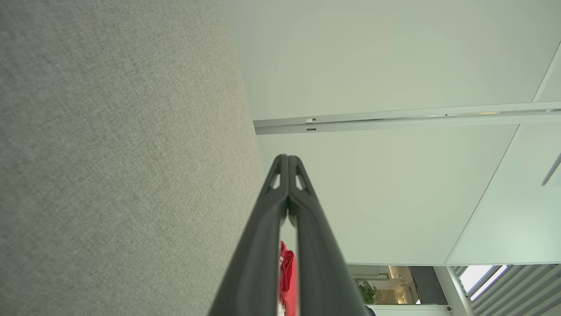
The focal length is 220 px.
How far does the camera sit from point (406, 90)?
0.682 metres

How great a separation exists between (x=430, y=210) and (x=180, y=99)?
1.213 m

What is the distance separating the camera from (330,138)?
0.814m

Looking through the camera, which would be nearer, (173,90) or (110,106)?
(110,106)

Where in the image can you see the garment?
(286,272)

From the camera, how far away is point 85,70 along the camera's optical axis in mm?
120

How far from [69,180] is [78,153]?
15mm

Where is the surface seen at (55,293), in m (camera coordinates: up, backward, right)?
(-0.078, -0.105, -0.121)

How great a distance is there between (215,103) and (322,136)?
1.938ft

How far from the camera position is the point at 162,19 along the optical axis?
0.182 metres

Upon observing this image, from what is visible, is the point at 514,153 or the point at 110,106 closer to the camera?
the point at 110,106

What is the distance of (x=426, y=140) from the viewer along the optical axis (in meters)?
0.802

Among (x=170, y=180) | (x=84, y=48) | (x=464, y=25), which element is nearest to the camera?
(x=84, y=48)

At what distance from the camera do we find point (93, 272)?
124 millimetres

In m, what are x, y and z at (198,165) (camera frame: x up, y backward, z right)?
(-0.017, -0.229, -0.087)

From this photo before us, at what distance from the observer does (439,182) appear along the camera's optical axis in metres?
0.915

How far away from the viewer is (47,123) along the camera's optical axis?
10.2cm

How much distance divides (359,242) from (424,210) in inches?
14.98
